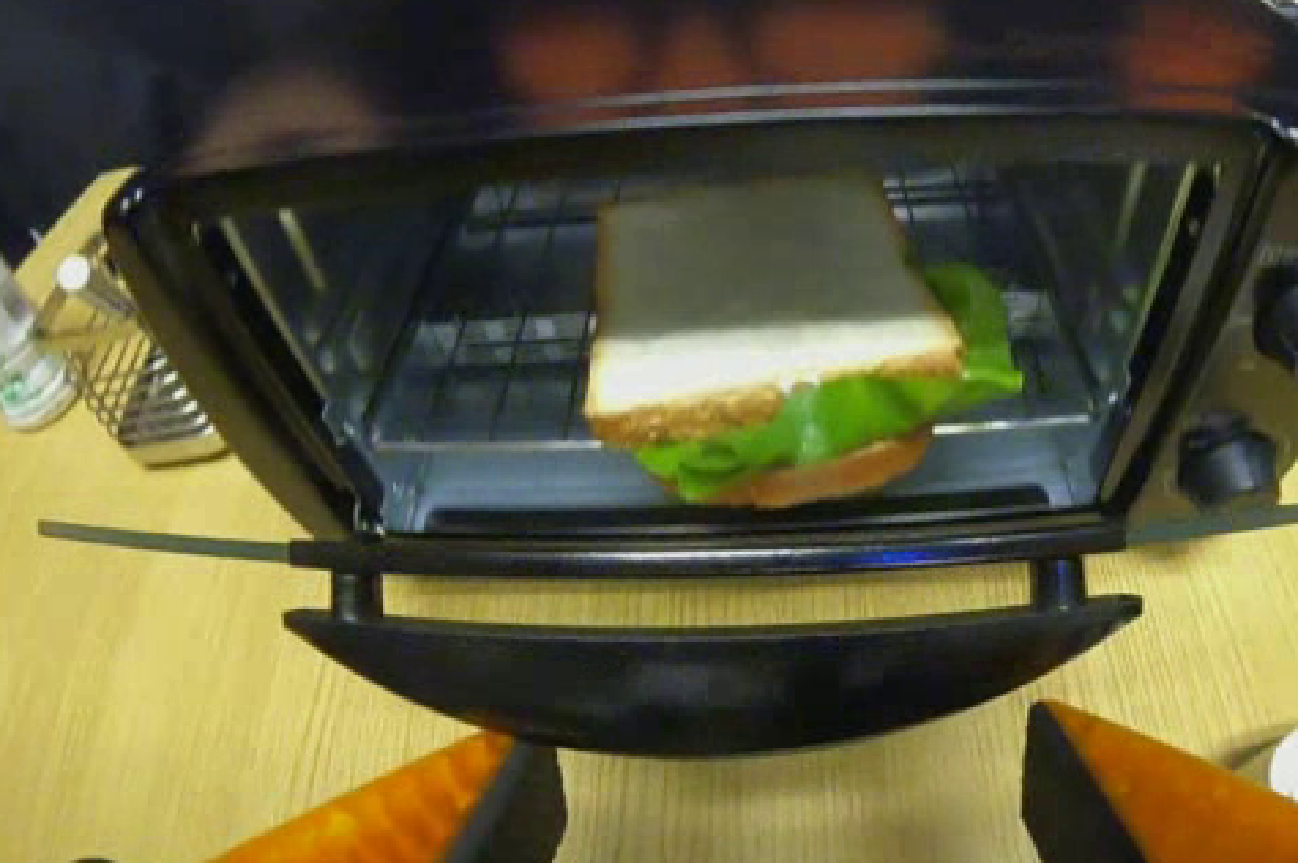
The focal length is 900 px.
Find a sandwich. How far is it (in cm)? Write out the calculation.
Pixel: (793, 350)
Endpoints: (591, 361), (1004, 320)
Apparent size = √((1004 − 591)² + (361 − 320)²) = 415 px
True size ≈ 11.4 cm
Distance from the camera = focal length × true size / apparent size = 900 × 11.4 / 415 = 24.7 cm
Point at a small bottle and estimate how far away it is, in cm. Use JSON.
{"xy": [17, 383], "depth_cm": 34.4}
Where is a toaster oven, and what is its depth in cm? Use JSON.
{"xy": [1001, 55], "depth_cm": 18.3}
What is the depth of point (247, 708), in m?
0.259
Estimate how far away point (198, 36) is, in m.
0.631
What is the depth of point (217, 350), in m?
0.202
